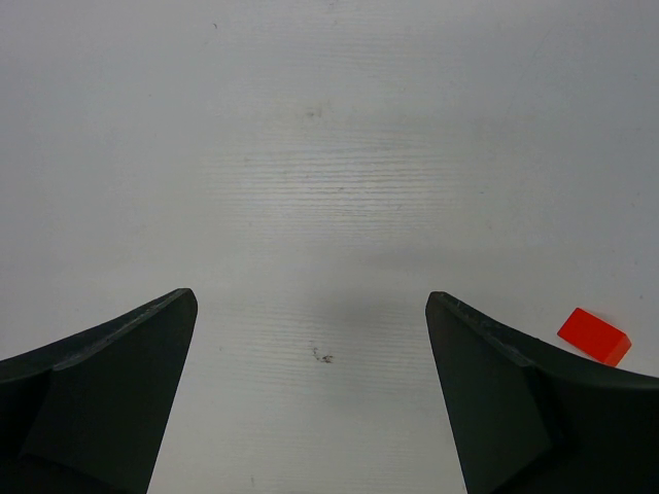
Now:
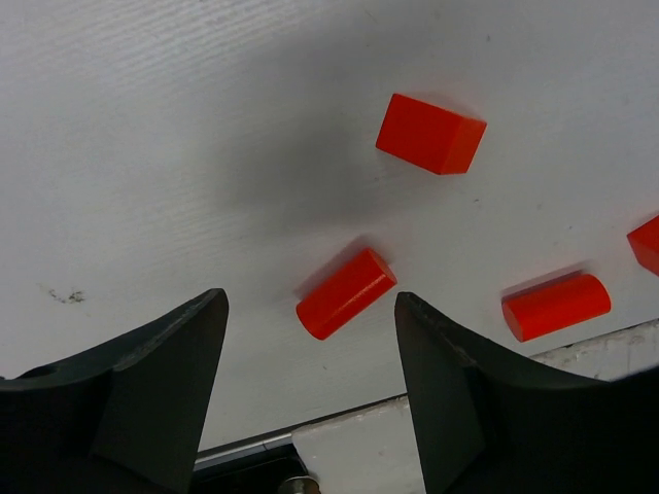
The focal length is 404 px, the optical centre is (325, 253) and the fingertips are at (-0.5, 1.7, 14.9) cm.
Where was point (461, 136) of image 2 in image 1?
[620, 345]
